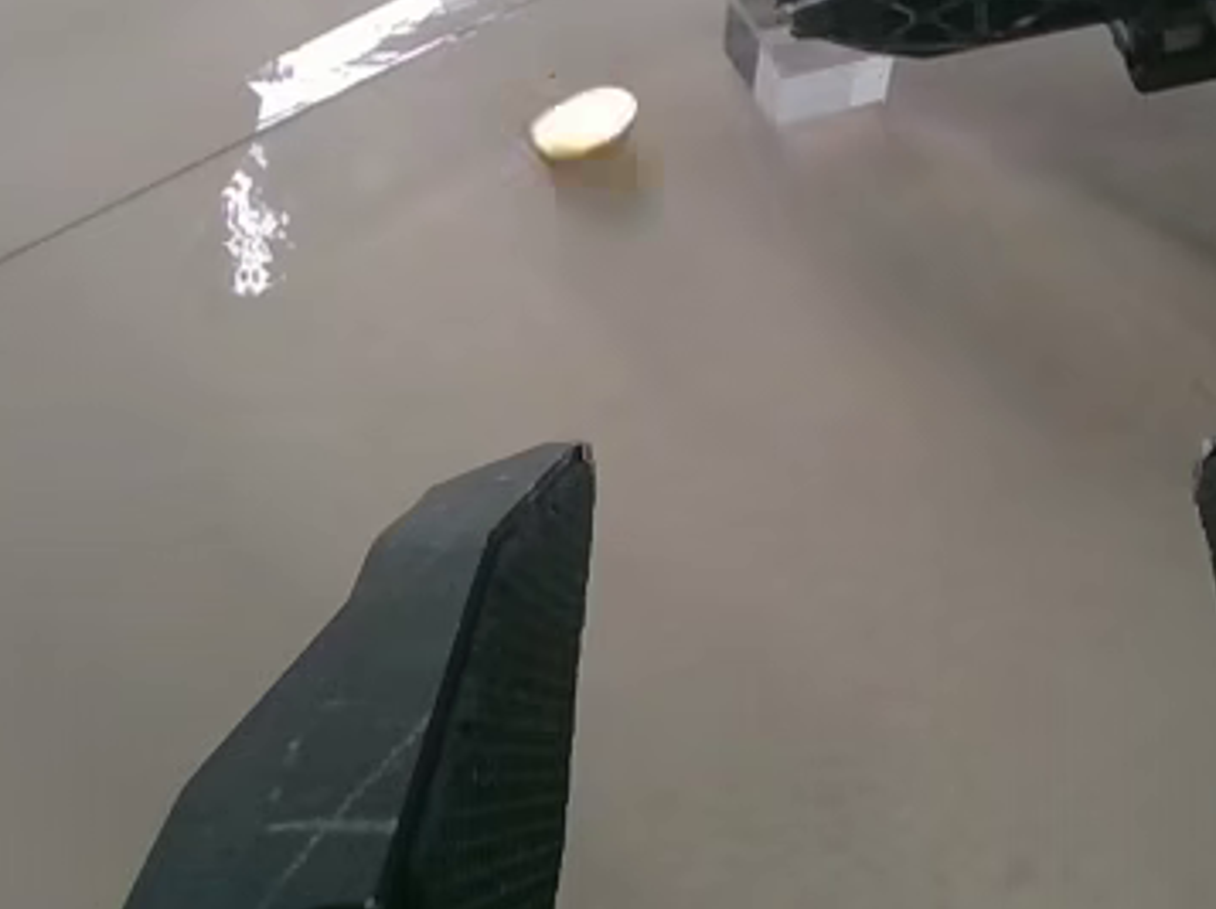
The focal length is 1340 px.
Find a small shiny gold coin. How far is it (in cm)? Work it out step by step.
Position in the image: (587, 124)
Edge pixels: (533, 142), (636, 107)
Span in the image = sqrt((636 - 533)**2 + (142 - 107)**2) = 109 px
Real span ~ 2.4 cm
Distance from the camera = focal length * real span / span in the image = 1340 * 2.4 / 109 = 29.5 cm
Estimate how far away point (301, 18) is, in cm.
30.9
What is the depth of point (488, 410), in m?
0.247
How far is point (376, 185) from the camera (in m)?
0.279
